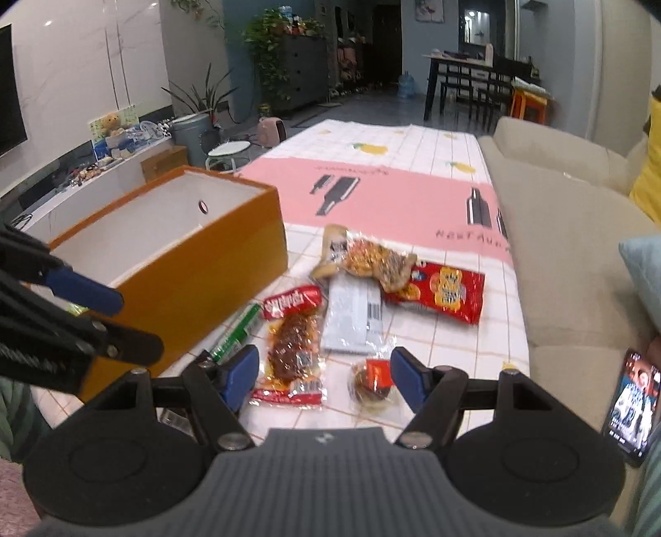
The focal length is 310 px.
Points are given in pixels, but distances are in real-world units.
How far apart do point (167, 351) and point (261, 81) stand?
3.226m

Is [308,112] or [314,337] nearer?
[314,337]

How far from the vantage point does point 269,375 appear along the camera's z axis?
0.920 ft

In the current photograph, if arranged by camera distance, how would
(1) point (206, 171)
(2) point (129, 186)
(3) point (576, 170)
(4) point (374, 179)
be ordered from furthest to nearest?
1. (2) point (129, 186)
2. (3) point (576, 170)
3. (4) point (374, 179)
4. (1) point (206, 171)

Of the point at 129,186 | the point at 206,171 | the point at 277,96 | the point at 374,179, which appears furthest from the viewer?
the point at 277,96

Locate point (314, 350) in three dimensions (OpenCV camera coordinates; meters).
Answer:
(-0.011, 0.067, 0.286)

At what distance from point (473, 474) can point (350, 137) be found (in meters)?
0.961

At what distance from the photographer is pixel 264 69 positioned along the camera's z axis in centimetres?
255.9

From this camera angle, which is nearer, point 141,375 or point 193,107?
point 141,375

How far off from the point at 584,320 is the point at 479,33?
17.483 feet

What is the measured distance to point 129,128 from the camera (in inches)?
58.76

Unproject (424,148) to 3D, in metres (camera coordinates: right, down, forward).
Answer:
(0.275, -0.364, 0.781)

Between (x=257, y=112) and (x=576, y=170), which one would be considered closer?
(x=576, y=170)

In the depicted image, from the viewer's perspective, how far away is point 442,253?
1.347 feet

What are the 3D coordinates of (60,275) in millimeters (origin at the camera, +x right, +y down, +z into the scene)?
(-151, -2, 127)

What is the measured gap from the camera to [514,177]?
637 millimetres

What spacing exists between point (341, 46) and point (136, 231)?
5.541 metres

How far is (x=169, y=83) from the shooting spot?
5.590ft

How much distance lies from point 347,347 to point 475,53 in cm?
530.0

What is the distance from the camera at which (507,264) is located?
38.9 centimetres

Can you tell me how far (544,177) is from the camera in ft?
2.120

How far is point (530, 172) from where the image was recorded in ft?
2.205

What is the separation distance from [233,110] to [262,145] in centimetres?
80.0
